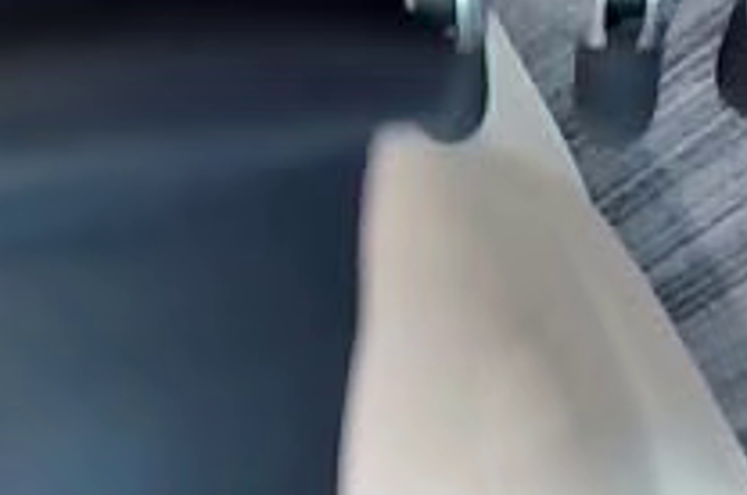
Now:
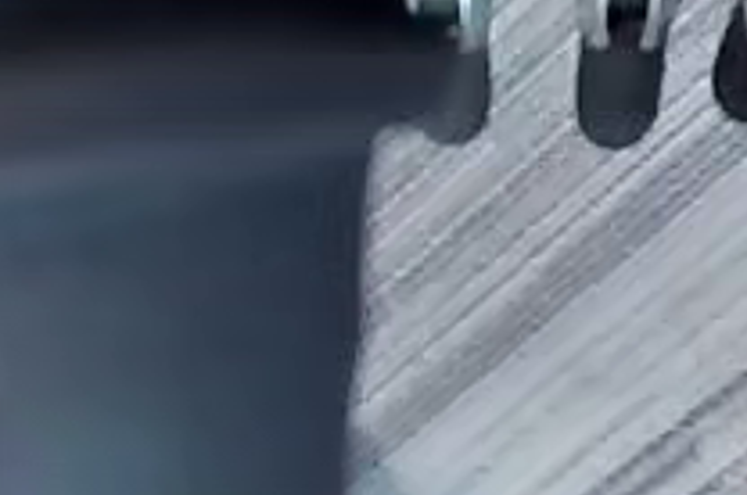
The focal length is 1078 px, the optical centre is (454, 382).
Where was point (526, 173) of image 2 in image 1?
out of view
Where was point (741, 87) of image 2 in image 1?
on the gripper
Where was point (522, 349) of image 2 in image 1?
out of view
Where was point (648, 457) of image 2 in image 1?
out of view
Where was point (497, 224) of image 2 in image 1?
out of view
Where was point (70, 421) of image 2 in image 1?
on the gripper
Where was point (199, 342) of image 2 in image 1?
on the gripper
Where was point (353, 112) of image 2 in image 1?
on the gripper
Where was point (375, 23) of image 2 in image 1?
on the gripper
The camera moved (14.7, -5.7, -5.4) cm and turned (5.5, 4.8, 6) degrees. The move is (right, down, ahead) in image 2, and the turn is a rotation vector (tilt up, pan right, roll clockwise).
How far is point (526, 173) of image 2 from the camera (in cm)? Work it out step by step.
Match in image 1: out of view, so can't triangulate
Depth ≈ 59.2 cm
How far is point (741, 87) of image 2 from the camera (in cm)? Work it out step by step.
Match in image 1: it moves with the camera, so can't triangulate
Depth ≈ 17.6 cm
